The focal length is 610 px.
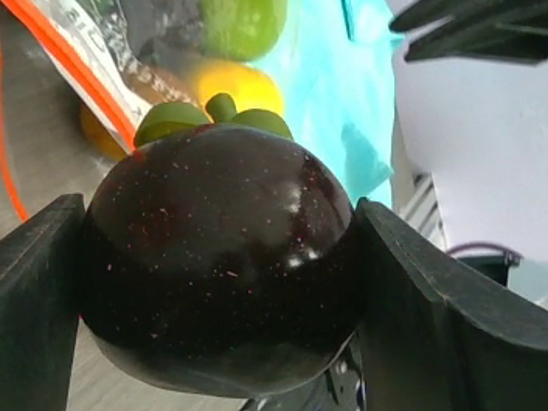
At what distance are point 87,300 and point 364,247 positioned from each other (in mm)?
57

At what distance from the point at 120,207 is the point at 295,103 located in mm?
427

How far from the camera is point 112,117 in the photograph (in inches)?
9.20

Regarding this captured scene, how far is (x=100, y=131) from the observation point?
0.321 metres

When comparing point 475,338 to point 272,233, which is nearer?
point 475,338

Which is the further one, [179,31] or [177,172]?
[179,31]

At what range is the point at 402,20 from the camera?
0.261m

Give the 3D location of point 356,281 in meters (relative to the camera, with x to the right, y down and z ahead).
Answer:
(0.017, 0.015, 0.128)

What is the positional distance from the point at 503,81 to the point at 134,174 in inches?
29.39

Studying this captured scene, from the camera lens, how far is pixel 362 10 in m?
0.680

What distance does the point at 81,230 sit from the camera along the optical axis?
0.433 ft

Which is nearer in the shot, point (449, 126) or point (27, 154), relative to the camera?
point (27, 154)

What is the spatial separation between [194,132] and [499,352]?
77 mm

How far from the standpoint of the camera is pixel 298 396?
51.7 cm

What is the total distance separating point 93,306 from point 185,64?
240 millimetres

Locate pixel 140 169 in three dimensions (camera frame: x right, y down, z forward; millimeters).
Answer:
(-27, -7, 121)

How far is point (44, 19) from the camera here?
20.1 cm

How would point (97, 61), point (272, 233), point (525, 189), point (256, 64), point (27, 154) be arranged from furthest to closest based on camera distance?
point (525, 189), point (256, 64), point (27, 154), point (97, 61), point (272, 233)

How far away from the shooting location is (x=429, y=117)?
33.11 inches

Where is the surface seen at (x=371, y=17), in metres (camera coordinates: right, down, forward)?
(0.113, -0.218, 0.699)

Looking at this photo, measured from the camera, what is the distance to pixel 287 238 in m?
0.114

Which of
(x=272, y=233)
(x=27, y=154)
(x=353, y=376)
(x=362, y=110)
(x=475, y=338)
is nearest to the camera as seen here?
(x=475, y=338)

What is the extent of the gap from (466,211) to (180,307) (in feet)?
2.682
